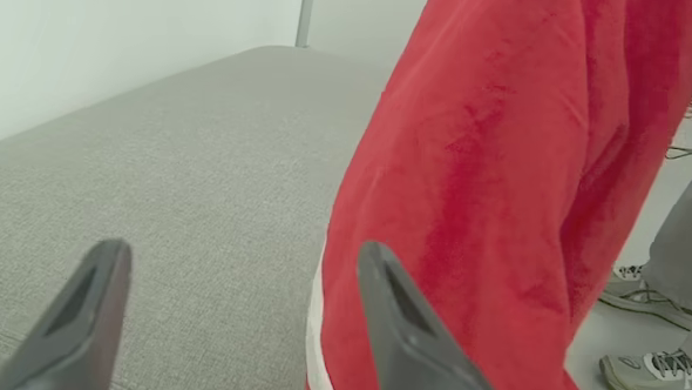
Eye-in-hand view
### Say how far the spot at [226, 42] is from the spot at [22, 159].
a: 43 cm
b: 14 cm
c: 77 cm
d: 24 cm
c

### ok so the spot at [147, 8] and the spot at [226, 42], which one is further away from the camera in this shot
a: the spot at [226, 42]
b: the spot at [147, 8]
a

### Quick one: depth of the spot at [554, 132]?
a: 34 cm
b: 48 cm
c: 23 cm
c

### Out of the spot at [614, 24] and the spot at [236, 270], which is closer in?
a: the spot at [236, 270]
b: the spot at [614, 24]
b

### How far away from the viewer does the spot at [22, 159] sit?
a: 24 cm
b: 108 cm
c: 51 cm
c

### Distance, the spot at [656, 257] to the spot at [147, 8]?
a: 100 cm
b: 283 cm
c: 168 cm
a

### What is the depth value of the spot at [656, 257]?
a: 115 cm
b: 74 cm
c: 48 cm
a

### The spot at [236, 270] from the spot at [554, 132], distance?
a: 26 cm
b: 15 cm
a

